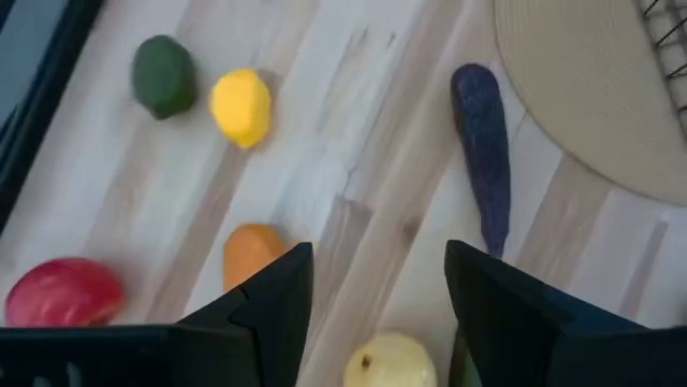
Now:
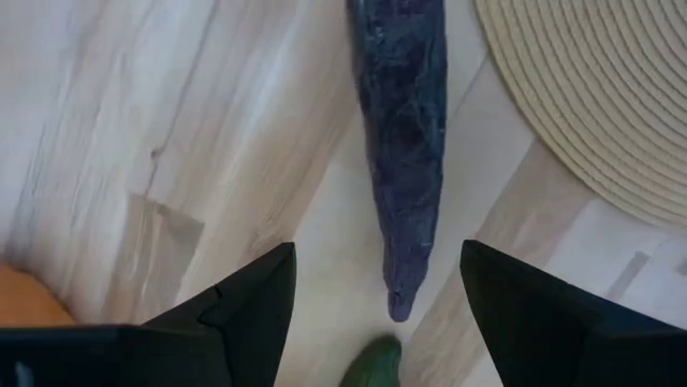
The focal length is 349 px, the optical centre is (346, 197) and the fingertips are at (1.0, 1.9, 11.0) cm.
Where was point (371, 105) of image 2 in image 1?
[467, 133]
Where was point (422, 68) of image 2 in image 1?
[490, 114]
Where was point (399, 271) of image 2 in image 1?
[492, 227]
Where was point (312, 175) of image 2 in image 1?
[435, 178]
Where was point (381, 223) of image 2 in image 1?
[477, 200]
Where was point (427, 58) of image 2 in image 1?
[493, 109]
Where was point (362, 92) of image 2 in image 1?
[460, 128]
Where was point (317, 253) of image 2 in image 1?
[439, 227]
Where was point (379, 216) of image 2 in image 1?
[475, 198]
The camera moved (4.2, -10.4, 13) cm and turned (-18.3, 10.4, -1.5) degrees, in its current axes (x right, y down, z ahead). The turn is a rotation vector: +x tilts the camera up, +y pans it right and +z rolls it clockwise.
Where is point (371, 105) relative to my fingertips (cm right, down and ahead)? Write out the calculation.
Match in image 1: (467, 133)
Lens distortion: small
Corrected for the turn = (467, 133) rotated by (18.3, -10.4, 1.5) degrees = (412, 15)
Disparity in y = 15 - 105 = -90 px
Pixels from centre = 15 - 197 = -182 px
Depth = (focal length * move down - pixels from centre * move ahead) / disparity = (349 * (-10.4) - (-182) * 13) / (-90) = (-3629.6 - (-2366)) / (-90) = -1263.6 / (-90) = 14.0 cm
Right of the camera = (x - centre x) * depth / focal length = (371 - 346) * 14.0 / 349 = 1.0 cm
Down from the camera = (y - centre y) * depth / focal length = (105 - 197) * 14.0 / 349 = -3.7 cm
From the fingertips = (right, down, depth) - fingertips = (1.0, -3.7, 14.0) - (1.0, 1.9, 11.0) = (0.0, -5.6, 3.0) cm
Between the fingers? no
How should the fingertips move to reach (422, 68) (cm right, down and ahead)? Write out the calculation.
Match in image 1: (490, 114)
Lens distortion: small
Corrected for the turn = (490, 114) rotated by (18.3, -10.4, 1.5) degrees = (438, -5)
Disparity in y = -5 - 68 = -73 px
Pixels from centre = -5 - 197 = -202 px
Depth = (focal length * move down - pixels from centre * move ahead) / disparity = (349 * (-10.4) - (-202) * 13) / (-73) = (-3629.6 - (-2626)) / (-73) = -1003.6 / (-73) = 13.7 cm
Right of the camera = (x - centre x) * depth / focal length = (422 - 346) * 13.7 / 349 = 3.0 cm
Down from the camera = (y - centre y) * depth / focal length = (68 - 197) * 13.7 / 349 = -5.1 cm
From the fingertips = (right, down, depth) - fingertips = (3.0, -5.1, 13.7) - (1.0, 1.9, 11.0) = (2.0, -7.0, 2.7) cm
Between the fingers? no
